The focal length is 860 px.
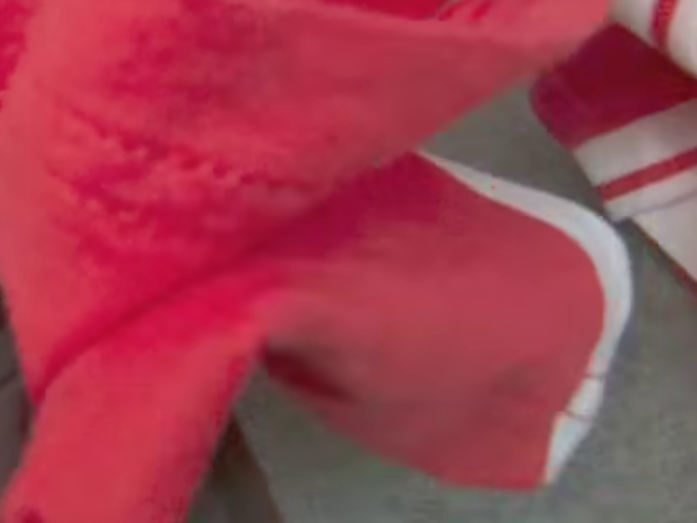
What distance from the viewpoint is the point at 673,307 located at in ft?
0.689

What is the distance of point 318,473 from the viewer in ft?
0.682

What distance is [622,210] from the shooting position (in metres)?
0.200

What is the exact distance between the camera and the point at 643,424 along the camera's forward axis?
0.674ft

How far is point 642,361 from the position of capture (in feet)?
0.681
